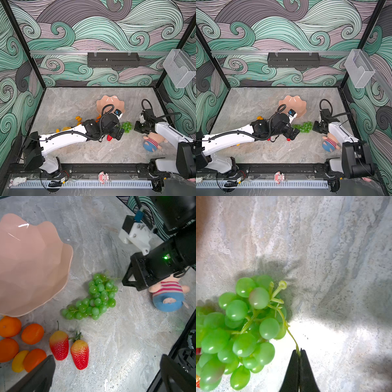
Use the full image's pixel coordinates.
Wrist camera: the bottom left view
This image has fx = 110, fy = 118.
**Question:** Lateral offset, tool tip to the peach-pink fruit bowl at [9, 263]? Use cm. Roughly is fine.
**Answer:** Roughly 26 cm left for the peach-pink fruit bowl at [9, 263].

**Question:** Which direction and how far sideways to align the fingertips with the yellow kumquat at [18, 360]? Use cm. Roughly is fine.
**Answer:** 18 cm left.

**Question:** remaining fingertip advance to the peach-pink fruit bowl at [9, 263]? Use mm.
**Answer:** It's 243 mm.

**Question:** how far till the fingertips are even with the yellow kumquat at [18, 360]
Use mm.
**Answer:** I'd say 87 mm.

